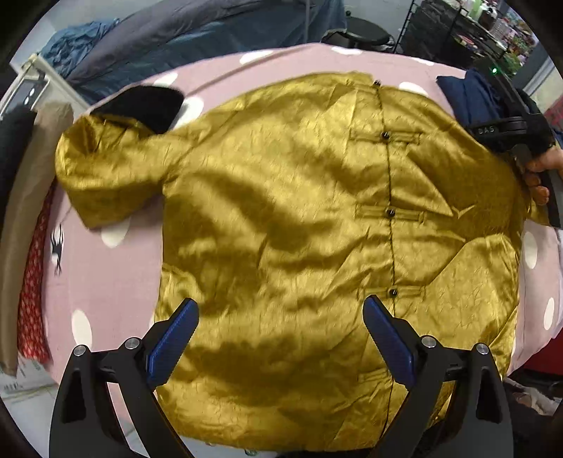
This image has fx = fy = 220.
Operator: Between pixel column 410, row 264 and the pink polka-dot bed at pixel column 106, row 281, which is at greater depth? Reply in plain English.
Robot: Ranking pixel column 410, row 264 and the pink polka-dot bed at pixel column 106, row 281 by depth, the farther comes out as the pink polka-dot bed at pixel column 106, row 281.
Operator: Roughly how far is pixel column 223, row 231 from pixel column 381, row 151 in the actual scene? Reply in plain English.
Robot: In the real scene, pixel column 223, row 231 and pixel column 381, row 151 are separated by 19.3cm, point to point.
